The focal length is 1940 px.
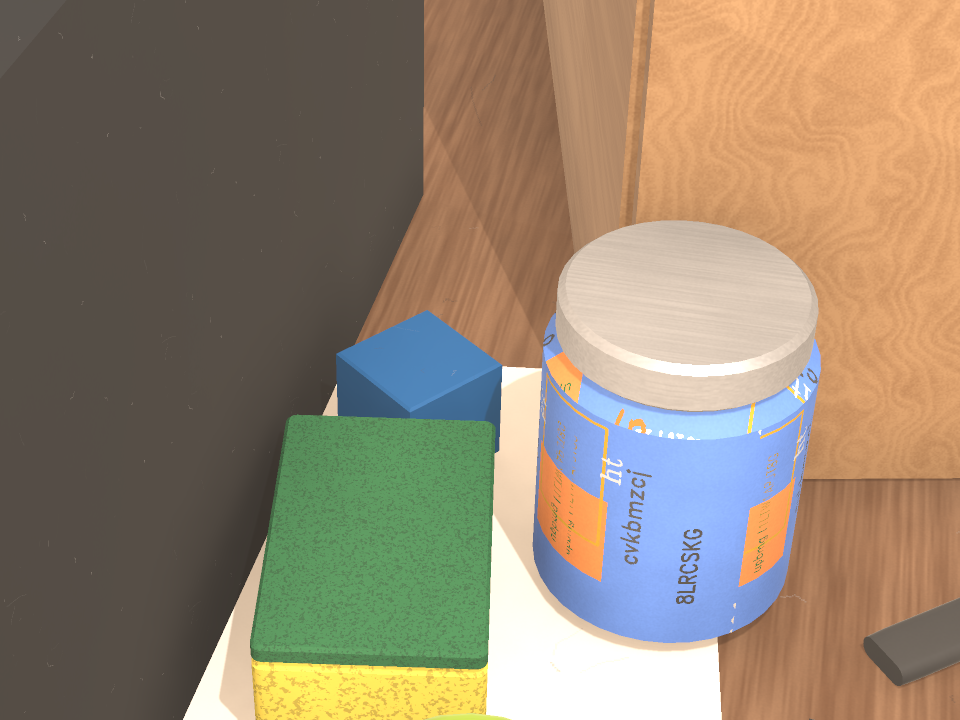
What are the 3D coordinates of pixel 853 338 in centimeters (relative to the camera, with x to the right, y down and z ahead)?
(10.8, -0.6, 56.2)

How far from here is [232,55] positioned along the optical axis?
46.8 centimetres

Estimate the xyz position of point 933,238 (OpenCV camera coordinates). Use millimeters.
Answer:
(126, -34, 541)

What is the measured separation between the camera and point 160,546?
1.548 feet

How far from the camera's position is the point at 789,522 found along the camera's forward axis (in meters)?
0.53

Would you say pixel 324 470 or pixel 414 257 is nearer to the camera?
pixel 324 470

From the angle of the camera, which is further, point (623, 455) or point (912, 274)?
point (912, 274)

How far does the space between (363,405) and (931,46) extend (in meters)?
0.20

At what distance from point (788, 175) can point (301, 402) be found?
16.2 centimetres

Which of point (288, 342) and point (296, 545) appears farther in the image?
point (288, 342)

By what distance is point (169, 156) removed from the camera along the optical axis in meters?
0.43

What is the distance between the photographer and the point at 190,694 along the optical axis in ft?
1.70

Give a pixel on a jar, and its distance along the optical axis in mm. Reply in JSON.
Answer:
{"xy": [674, 429], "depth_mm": 487}

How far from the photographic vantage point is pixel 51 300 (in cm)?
38.0

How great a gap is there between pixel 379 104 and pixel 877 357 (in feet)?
0.59

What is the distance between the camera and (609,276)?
1.661 feet

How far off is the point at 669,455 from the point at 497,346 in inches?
6.49

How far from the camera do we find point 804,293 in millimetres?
502
